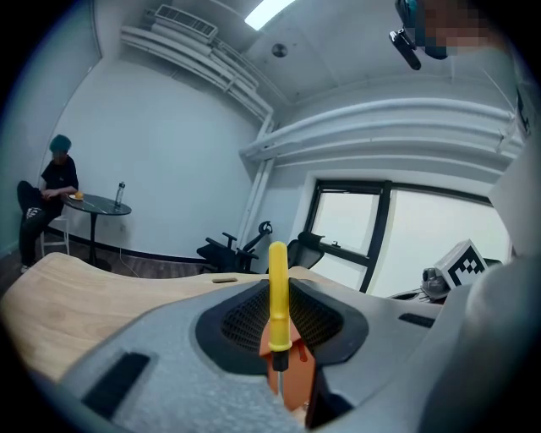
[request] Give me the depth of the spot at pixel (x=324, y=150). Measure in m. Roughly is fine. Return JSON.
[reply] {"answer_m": 1.40}
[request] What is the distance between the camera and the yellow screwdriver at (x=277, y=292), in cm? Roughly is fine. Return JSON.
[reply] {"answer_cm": 10}
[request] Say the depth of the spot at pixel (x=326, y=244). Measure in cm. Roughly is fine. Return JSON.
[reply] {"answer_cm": 148}
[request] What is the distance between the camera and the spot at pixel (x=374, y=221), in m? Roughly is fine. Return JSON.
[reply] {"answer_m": 1.14}
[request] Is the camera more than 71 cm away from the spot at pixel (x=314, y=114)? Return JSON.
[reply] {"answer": true}
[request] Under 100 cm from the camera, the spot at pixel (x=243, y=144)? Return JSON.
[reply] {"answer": false}
